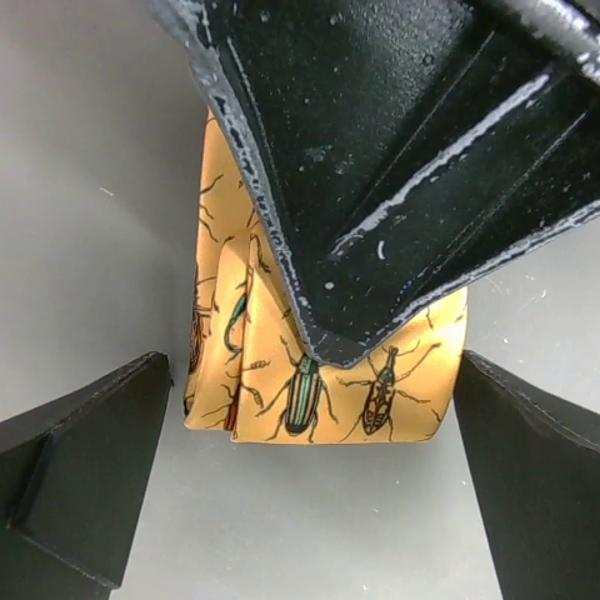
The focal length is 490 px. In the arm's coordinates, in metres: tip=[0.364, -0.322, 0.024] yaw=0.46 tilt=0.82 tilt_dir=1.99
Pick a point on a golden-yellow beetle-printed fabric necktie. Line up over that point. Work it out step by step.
Golden-yellow beetle-printed fabric necktie: at (255, 386)
Spot straight below the gripper: (308, 363)
Offset right in the picture ≈ -0.014 m
Offset up in the picture ≈ -0.001 m
Picture right, in the arm's axes = (cos(yaw), sin(yaw)) = (cos(0.46), sin(0.46)) = (0.896, 0.444)
Picture up, in the arm's axes = (-sin(yaw), cos(yaw)) = (-0.444, 0.896)
Move = offset right * picture right + offset up * picture up = -0.014 * (0.896, 0.444) + (-0.001) * (-0.444, 0.896) = (-0.012, -0.007) m
Target = tip + move = (0.364, -0.322) + (-0.012, -0.007) = (0.352, -0.329) m
Length of the move = sqrt((-0.012)^2 + (-0.007)^2) = 0.014 m
Already lined up (within 0.02 m)? 0.014 < 0.02, so yes
